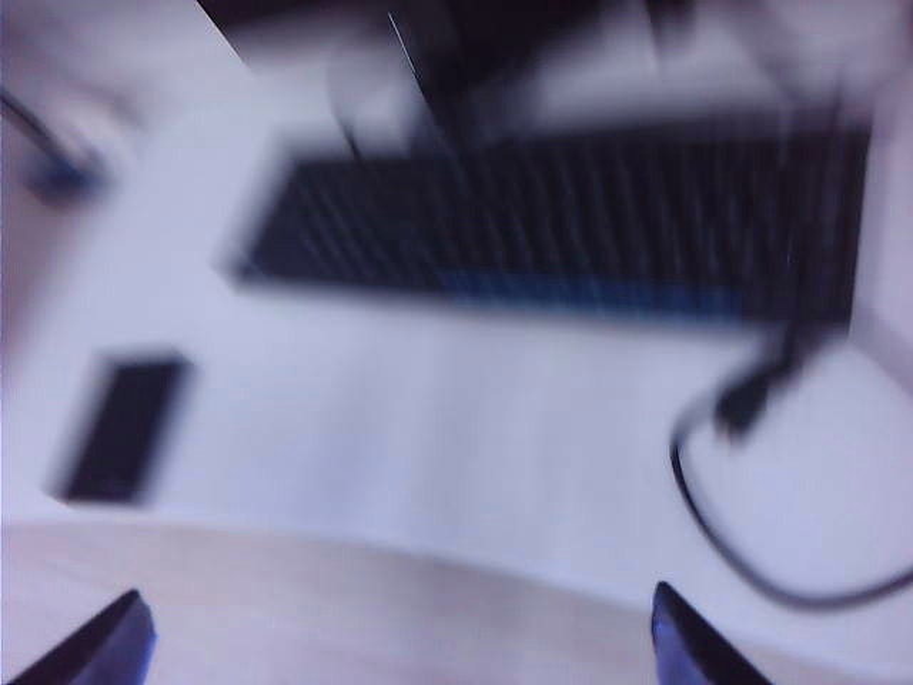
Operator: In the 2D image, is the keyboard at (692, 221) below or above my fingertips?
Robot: above
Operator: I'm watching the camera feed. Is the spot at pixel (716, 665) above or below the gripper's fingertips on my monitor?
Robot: below
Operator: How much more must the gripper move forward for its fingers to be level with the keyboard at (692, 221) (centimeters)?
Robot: 31.0 cm
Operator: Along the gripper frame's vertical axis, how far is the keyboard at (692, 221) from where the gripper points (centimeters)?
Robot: down: 6.2 cm
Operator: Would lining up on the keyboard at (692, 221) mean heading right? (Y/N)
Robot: Y
